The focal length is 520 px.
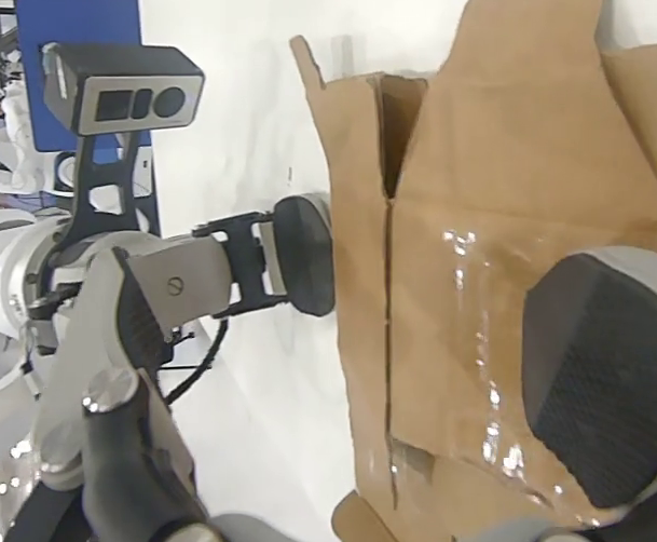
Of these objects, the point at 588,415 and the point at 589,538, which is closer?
the point at 589,538

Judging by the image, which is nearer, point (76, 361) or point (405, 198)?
point (76, 361)

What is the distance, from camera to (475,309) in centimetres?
13.9

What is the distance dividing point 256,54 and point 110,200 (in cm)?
11.4

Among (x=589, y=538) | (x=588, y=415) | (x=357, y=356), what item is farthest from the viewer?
(x=357, y=356)

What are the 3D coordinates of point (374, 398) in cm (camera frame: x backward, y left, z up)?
(-19.4, -1.9, -4.6)

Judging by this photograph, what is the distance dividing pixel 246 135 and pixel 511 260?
8.72 inches

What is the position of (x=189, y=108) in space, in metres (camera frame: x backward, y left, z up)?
(-0.268, 0.069, 0.084)

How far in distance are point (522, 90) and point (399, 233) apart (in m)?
0.059

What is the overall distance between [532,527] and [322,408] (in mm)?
219

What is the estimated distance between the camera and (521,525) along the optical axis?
6.5 centimetres

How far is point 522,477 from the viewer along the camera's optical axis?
0.135 m

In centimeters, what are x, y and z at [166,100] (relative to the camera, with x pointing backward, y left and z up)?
(-25.4, 7.7, 8.3)

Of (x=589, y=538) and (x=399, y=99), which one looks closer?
(x=589, y=538)

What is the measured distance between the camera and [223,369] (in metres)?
0.455

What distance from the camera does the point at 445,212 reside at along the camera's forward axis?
140 mm

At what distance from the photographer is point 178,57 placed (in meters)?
0.259

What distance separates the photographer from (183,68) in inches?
9.98

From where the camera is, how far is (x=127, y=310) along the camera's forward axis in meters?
0.107

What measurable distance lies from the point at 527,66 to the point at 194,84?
0.190 m

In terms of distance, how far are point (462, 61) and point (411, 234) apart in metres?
0.051

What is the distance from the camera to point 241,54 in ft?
0.994

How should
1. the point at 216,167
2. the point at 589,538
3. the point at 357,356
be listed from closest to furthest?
the point at 589,538 → the point at 357,356 → the point at 216,167
